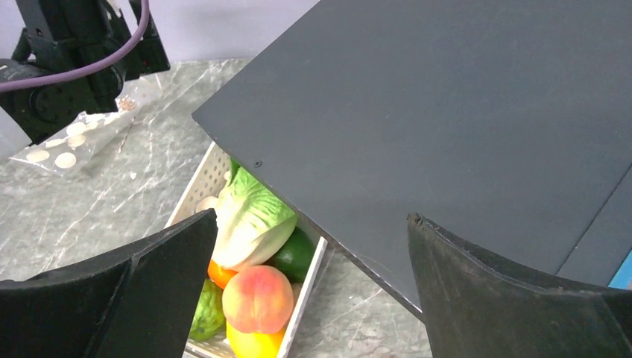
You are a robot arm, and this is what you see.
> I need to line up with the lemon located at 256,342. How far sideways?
Left: 7.2cm
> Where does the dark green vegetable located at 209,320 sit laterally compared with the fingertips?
Left: 13.3cm
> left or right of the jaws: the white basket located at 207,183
Left
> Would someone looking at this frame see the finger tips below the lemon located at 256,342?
No
